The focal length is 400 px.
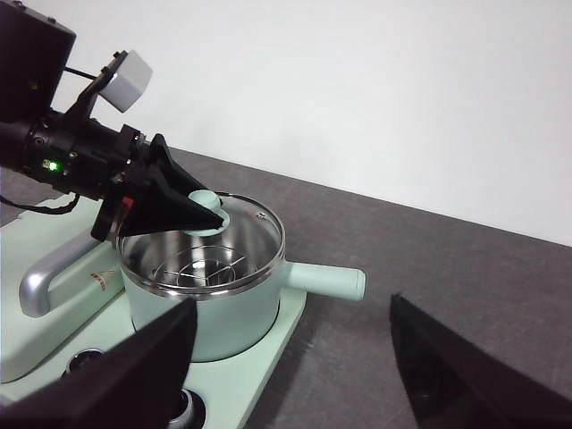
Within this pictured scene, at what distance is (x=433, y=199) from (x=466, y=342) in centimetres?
68.7

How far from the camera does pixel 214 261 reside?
0.448 m

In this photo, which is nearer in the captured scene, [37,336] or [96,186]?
[96,186]

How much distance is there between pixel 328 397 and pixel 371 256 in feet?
0.826

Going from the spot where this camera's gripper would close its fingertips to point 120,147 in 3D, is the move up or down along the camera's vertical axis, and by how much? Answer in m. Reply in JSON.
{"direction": "up", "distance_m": 0.081}

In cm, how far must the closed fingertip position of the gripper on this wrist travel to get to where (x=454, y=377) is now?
5.2

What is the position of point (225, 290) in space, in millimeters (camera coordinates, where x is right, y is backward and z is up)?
(-56, -335, -64)

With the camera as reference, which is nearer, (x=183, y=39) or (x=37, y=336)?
(x=37, y=336)

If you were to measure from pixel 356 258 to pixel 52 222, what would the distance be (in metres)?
0.411

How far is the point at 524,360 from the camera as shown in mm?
477

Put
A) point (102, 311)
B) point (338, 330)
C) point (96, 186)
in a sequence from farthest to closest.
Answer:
point (338, 330), point (102, 311), point (96, 186)

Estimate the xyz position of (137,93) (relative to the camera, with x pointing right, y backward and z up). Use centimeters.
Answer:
(-12.1, -31.3, 9.3)

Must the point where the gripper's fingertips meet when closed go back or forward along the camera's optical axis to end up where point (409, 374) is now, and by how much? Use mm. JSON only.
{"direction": "back", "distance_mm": 18}

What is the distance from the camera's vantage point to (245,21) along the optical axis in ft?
2.345

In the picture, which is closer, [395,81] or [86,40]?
[395,81]

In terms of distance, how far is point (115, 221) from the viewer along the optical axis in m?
0.325

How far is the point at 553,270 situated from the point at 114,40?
2.984 ft

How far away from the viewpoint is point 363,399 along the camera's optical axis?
1.378 feet

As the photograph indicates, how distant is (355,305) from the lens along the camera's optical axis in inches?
20.96

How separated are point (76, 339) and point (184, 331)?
33.9 cm

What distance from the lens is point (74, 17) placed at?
0.835 meters

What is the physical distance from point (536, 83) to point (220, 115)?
0.556m

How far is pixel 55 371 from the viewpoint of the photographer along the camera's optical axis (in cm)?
35.5

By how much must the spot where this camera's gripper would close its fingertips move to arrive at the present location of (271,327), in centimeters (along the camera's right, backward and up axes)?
(-2.4, -29.2, -8.8)

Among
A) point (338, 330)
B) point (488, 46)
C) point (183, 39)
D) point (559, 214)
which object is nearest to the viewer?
point (338, 330)

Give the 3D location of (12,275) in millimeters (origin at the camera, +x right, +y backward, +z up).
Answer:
(-281, -405, -63)

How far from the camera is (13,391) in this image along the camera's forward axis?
0.337m
